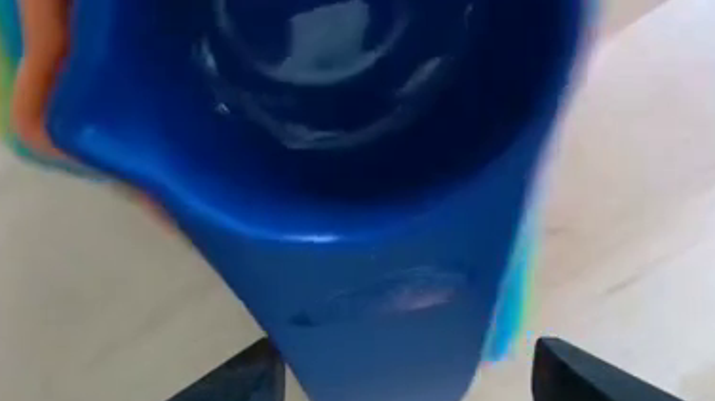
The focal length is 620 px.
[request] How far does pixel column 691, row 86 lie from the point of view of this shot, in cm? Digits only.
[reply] 15.1
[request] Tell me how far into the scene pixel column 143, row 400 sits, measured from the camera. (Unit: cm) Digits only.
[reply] 15.4
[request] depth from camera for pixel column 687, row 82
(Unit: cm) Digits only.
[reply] 15.0
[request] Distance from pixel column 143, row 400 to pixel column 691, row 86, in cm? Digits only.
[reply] 15.7
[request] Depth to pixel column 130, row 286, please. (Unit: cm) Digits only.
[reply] 14.7
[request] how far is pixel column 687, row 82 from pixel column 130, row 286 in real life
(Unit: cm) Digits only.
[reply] 14.3
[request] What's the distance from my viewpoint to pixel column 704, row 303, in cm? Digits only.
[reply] 16.5
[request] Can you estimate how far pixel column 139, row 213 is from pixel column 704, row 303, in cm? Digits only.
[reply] 14.8
